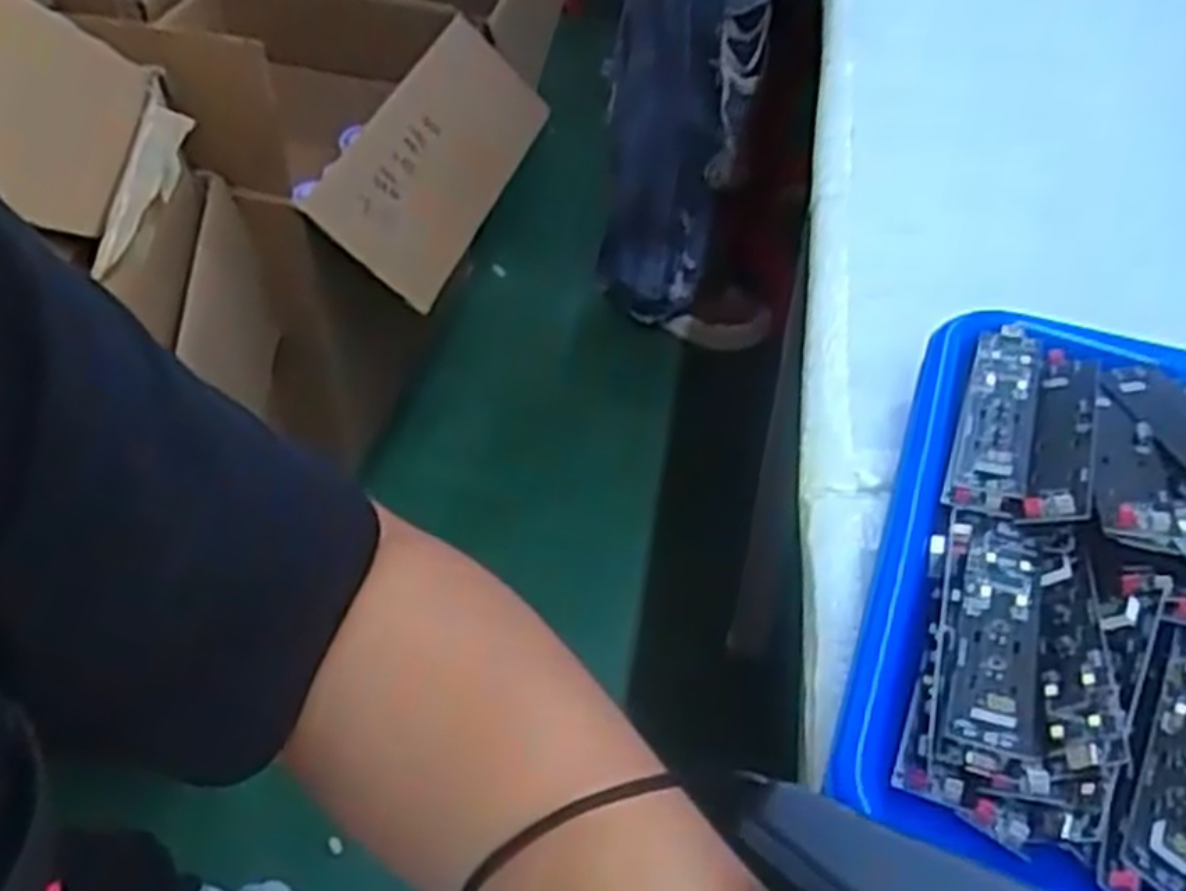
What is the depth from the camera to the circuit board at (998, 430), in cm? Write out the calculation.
Edge pixels: (1018, 324), (977, 511)
Real span across the line of sight ≈ 7.1 cm
Span in pixels = √((1018 - 977)² + (511 - 324)²) = 191 px
Focal length ≈ 1090 px
Distance from the camera = focal length × real span / span in pixels = 1090 × 7.1 / 191 = 40.5 cm
